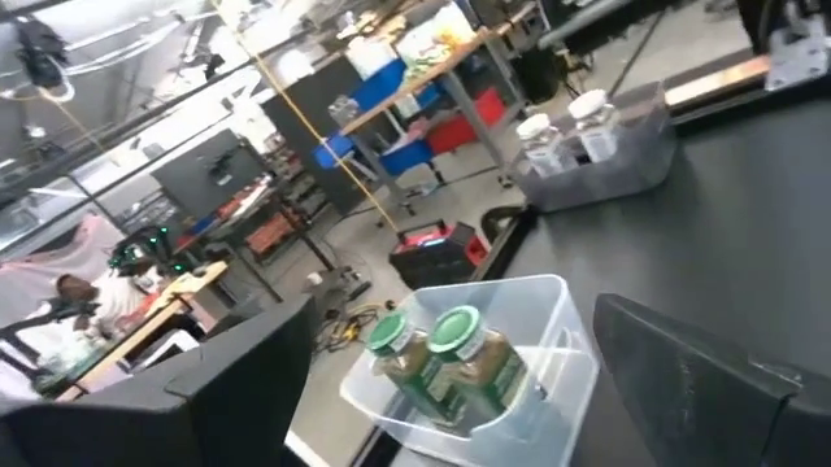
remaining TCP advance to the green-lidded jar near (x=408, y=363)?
The green-lidded jar near (x=408, y=363) is 19cm ahead.
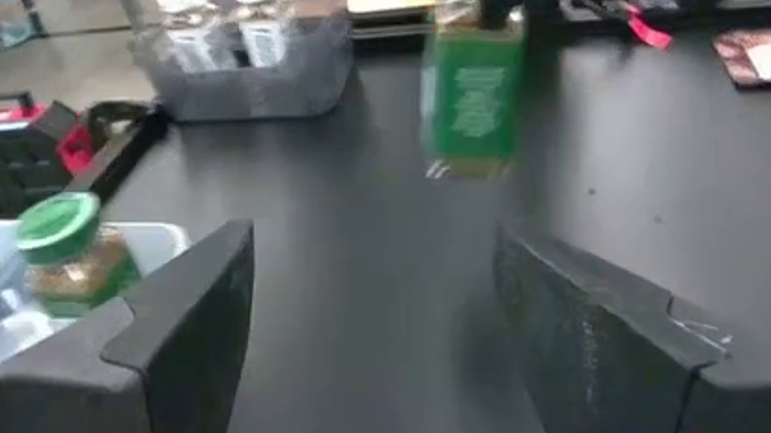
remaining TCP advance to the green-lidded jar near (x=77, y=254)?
The green-lidded jar near (x=77, y=254) is 17cm ahead.
